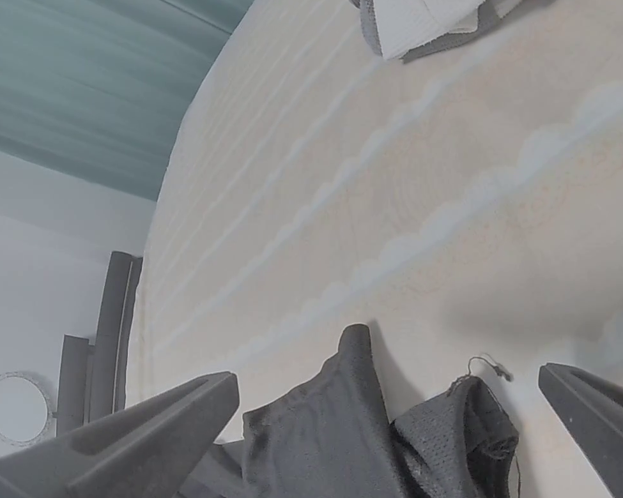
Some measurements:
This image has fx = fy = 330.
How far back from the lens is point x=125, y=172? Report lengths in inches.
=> 91in
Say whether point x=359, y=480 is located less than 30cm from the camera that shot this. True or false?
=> true
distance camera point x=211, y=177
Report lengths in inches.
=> 23in
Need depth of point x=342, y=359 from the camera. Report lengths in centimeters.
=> 17cm
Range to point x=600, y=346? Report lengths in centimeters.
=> 8cm
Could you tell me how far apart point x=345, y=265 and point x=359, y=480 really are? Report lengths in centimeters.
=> 12cm
